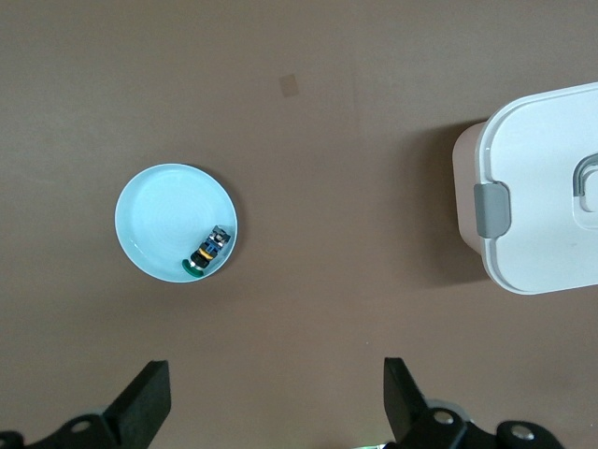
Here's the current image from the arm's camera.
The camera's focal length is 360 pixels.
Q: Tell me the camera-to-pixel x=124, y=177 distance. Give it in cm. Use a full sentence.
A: The distance from the camera to pixel x=124, y=177 is 55.1 centimeters.
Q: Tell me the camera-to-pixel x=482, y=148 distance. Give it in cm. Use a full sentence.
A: The distance from the camera to pixel x=482, y=148 is 40.9 centimeters.
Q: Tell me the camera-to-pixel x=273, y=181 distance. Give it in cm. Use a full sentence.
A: The distance from the camera to pixel x=273, y=181 is 55.8 centimeters.
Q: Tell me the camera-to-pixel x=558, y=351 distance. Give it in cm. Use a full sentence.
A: The distance from the camera to pixel x=558, y=351 is 63.0 centimeters.
